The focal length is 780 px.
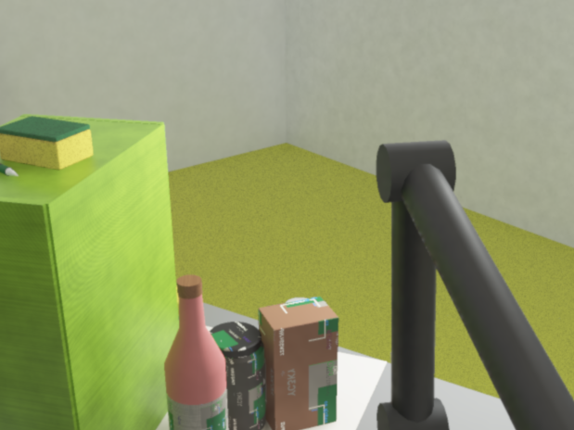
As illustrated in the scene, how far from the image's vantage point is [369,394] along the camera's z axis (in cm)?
121.5

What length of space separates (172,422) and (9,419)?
196 mm

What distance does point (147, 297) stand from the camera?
41.89 inches

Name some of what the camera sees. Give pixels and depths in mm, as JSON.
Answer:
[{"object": "jar", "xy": [243, 376], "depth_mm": 1069}, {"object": "sponge", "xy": [44, 142], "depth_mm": 884}, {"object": "bottle", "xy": [197, 401], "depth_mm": 942}, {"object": "box", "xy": [299, 364], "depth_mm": 1089}]

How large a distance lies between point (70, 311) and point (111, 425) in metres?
0.209

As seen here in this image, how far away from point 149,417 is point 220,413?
18.5 cm

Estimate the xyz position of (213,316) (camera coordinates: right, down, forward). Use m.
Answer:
(-0.136, 0.188, 1.441)

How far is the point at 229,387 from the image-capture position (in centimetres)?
107.3

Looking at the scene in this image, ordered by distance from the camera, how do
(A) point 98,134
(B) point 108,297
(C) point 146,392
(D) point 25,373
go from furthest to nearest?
(C) point 146,392 → (A) point 98,134 → (B) point 108,297 → (D) point 25,373

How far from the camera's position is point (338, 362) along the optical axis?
129.6 centimetres

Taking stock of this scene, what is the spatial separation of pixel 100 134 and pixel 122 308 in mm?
230

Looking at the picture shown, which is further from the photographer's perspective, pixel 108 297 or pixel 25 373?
pixel 108 297

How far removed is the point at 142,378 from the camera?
1.069 meters

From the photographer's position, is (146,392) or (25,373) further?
(146,392)

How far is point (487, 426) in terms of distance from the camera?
44.97 inches

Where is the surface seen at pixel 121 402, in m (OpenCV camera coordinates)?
(-0.217, 0.245, 1.008)

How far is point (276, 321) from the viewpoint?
1075 millimetres

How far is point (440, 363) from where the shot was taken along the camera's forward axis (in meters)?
2.816
